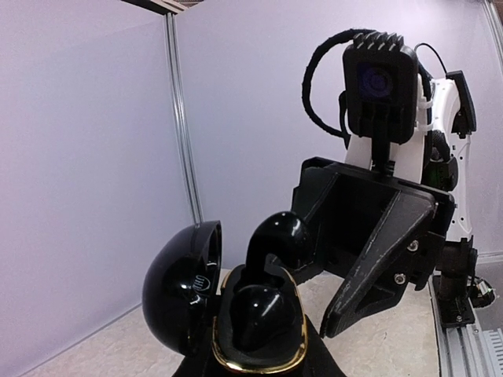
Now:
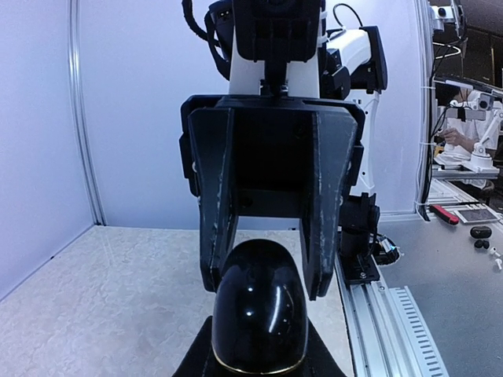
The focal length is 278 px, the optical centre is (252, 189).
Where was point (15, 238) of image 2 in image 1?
[124, 273]
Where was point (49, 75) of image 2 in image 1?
[158, 127]
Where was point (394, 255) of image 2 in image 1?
[489, 297]
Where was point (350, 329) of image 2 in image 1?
[442, 371]
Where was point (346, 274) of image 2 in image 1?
[444, 318]
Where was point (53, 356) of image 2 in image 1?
out of view
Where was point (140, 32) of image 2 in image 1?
[241, 87]
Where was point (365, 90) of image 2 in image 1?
[457, 134]
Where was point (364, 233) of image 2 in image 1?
[462, 276]
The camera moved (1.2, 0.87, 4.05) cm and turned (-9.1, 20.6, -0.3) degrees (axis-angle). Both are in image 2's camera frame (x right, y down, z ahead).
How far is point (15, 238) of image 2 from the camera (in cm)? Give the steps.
In image 1: (124, 273)
Lens distortion: too large to triangulate
Depth ≈ 51.0 cm
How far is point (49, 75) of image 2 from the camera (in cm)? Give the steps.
In image 1: (158, 127)
Lens distortion: too large to triangulate
Depth ≈ 61.1 cm
